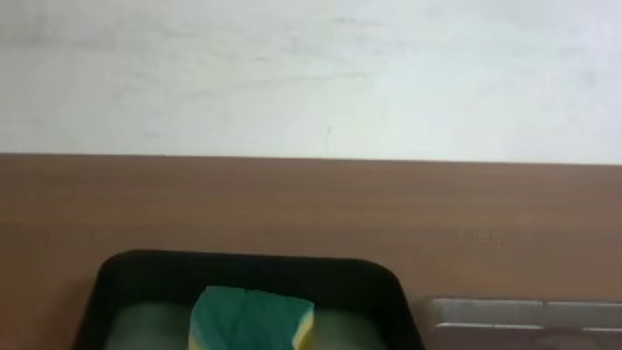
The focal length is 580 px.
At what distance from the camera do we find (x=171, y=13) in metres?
0.56

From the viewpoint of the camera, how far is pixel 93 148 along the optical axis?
598mm

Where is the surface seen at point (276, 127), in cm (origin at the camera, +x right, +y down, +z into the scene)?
(-3.9, -5.0, 62.4)

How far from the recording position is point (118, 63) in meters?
0.57

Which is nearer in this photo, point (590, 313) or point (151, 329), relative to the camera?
point (151, 329)

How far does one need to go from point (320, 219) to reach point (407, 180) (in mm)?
131

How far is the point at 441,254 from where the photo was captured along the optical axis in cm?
47.3

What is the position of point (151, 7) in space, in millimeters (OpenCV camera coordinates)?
(-153, -160, 552)

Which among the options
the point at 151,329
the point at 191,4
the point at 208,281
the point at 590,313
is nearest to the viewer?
the point at 151,329

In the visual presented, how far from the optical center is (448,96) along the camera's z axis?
641mm

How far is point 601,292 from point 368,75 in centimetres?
29.5

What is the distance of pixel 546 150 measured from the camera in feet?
2.25

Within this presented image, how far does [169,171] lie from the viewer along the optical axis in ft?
1.83

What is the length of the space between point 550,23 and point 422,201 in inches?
8.93

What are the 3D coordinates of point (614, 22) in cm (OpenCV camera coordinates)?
(29.5, -14.8, 63.5)

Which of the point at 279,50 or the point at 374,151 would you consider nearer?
the point at 279,50

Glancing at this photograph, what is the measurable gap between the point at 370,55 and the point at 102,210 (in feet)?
1.01

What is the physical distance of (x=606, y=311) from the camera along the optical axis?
1.380 ft

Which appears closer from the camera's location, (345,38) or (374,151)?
(345,38)

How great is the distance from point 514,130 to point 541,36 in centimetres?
9.9

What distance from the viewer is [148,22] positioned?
1.825 ft

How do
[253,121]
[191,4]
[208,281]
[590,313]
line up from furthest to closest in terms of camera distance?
[253,121] → [191,4] → [590,313] → [208,281]

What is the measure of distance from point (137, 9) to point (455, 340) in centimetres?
40.8
